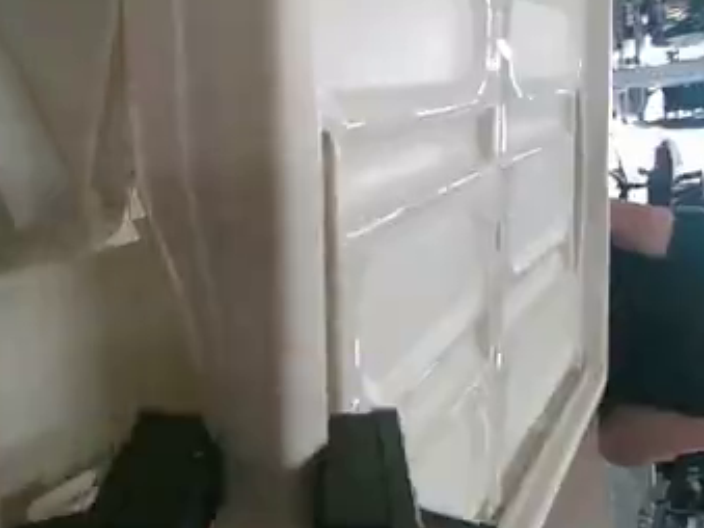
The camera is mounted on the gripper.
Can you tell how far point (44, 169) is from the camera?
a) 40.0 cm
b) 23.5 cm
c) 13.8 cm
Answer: b
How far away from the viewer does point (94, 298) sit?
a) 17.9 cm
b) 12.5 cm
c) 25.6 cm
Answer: c
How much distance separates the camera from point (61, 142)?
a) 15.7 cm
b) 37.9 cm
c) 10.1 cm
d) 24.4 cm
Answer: d
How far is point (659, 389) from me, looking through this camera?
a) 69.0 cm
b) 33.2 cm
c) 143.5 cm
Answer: c
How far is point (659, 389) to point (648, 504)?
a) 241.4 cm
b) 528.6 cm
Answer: b
